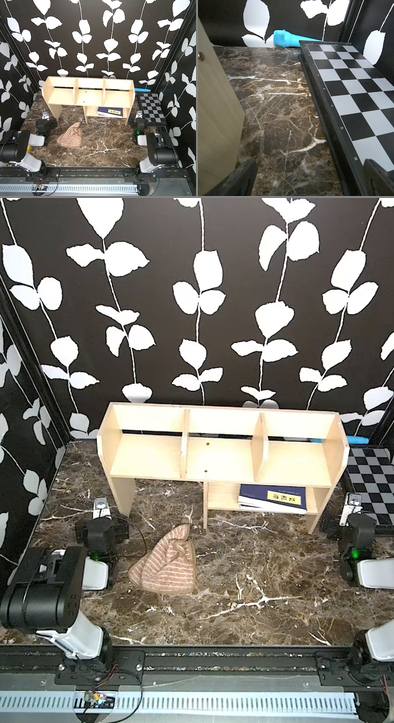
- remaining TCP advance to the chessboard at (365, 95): 5.2 inches
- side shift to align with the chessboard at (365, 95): Right: 4.3 inches
